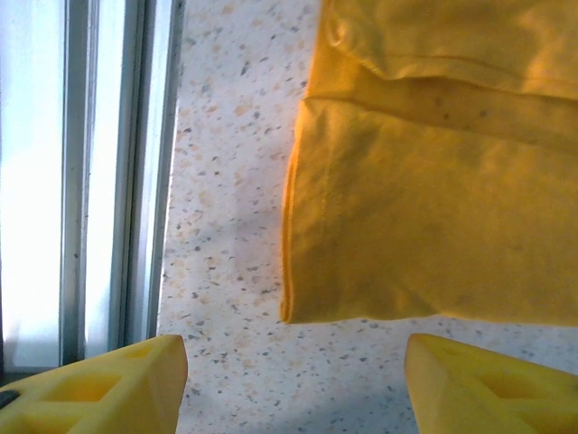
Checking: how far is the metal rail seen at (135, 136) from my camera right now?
About 130 millimeters.
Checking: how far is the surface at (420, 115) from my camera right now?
About 141 millimeters.
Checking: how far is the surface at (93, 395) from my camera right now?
About 74 millimeters.
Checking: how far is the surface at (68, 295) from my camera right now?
About 138 millimeters.
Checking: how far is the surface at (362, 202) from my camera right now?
About 143 millimeters.
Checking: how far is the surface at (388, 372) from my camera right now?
About 172 millimeters.
